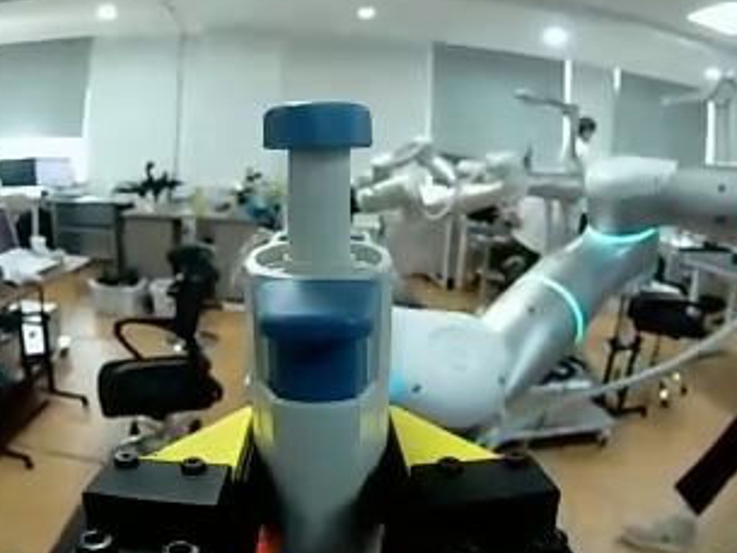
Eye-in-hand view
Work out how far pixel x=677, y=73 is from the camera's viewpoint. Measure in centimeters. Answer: 491.4 cm
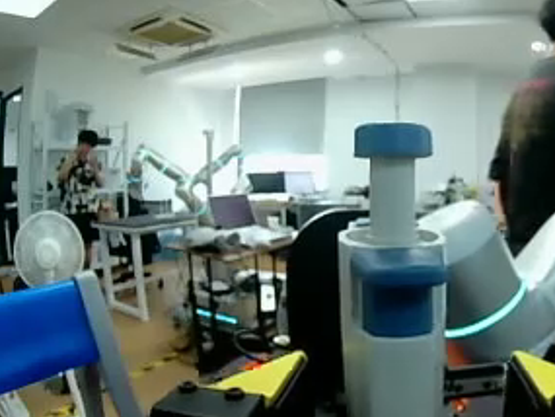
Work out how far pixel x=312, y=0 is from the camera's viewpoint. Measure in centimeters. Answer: 330.7 cm
